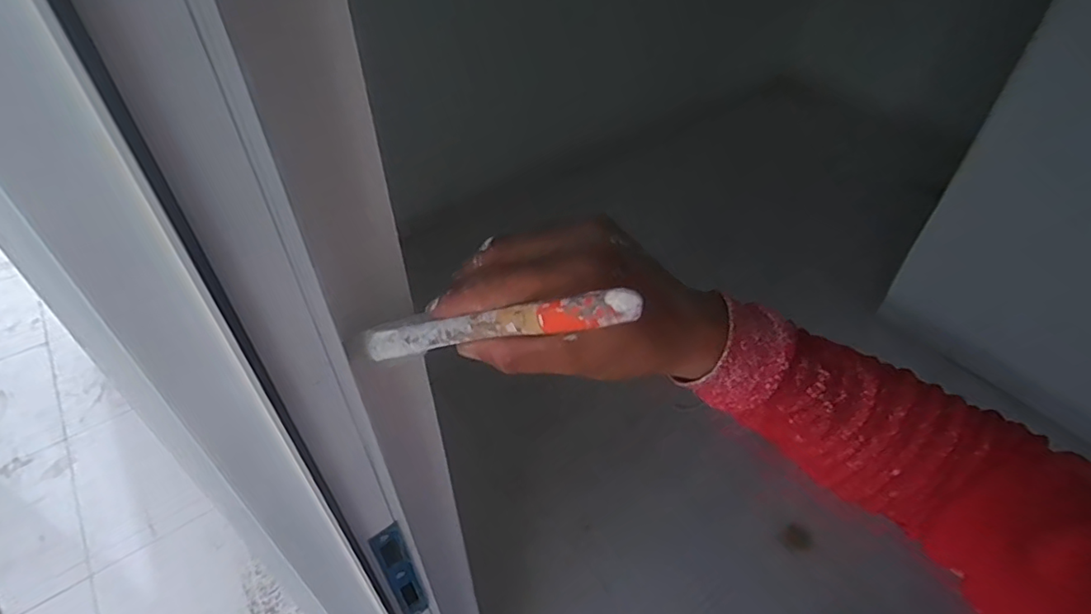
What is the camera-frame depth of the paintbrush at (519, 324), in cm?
26.0
